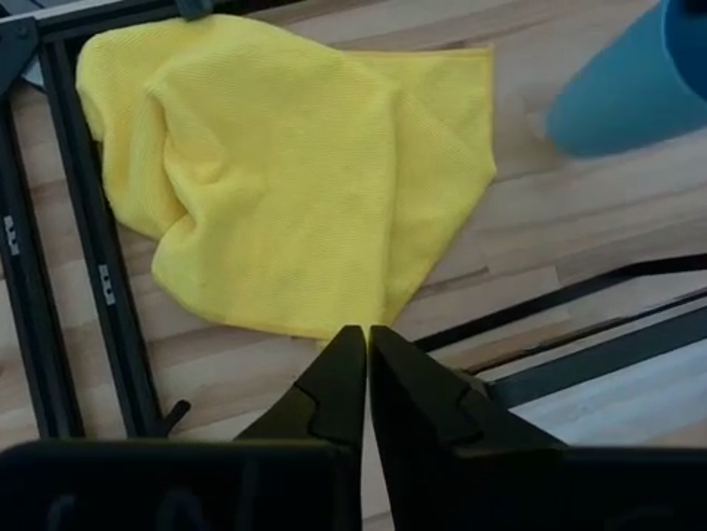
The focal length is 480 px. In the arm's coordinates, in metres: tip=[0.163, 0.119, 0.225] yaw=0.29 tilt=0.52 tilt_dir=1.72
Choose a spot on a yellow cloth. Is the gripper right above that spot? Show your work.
Yellow cloth: at (298, 155)
Where the gripper would land: (312, 350)
Error right in the image ~ -0.012 m
Error up in the image ~ 0.141 m
Image right, in the arm's axes = (cos(yaw), sin(yaw)) = (cos(0.29), sin(0.29)) = (0.958, 0.286)
Image up, in the arm's axes = (-sin(yaw), cos(yaw)) = (-0.286, 0.958)
Move = error right * image right + error up * image up = -0.012 * (0.958, 0.286) + 0.141 * (-0.286, 0.958) = (-0.052, 0.132) m
Goal = tip + move = (0.163, 0.119) + (-0.052, 0.132) = (0.111, 0.251) m
Distance to move = sqrt((-0.052)**2 + 0.132**2) = 0.142 m
Lined up (within 0.02 m)? 0.142 >= 0.02, so no
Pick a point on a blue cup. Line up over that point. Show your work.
Blue cup: at (659, 65)
Where the gripper would land: (312, 350)
Error right in the image ~ 0.168 m
Error up in the image ~ 0.143 m
Image right, in the arm's axes = (cos(yaw), sin(yaw)) = (cos(0.29), sin(0.29)) = (0.958, 0.286)
Image up, in the arm's axes = (-sin(yaw), cos(yaw)) = (-0.286, 0.958)
Move = error right * image right + error up * image up = 0.168 * (0.958, 0.286) + 0.143 * (-0.286, 0.958) = (0.120, 0.185) m
Goal = tip + move = (0.163, 0.119) + (0.120, 0.185) = (0.283, 0.304) m
Distance to move = sqrt(0.120**2 + 0.185**2) = 0.221 m
Lined up already (within 0.02 m)? 0.221 >= 0.02, so no
